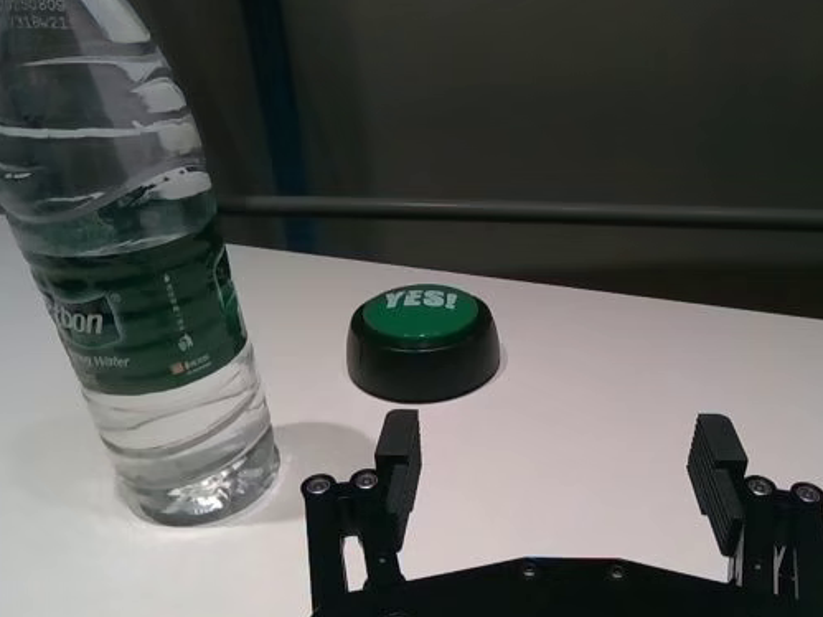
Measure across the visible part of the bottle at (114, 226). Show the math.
Physical size ≈ 6.2 cm
Edges: (30, 263), (210, 186)
Apparent size = √((210 − 30)² + (263 − 186)²) = 196 px
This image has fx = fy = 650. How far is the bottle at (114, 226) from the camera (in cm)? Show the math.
Distance = focal length × physical size ÷ apparent size = 650 × 6.2 ÷ 196 = 20.6 cm
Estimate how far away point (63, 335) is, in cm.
22.9
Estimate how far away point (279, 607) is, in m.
0.242
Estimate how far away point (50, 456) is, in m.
0.323
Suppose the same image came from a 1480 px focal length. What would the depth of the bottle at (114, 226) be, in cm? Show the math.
Distance = focal length × physical size ÷ apparent size = 1480 × 6.2 ÷ 196 = 46.8 cm
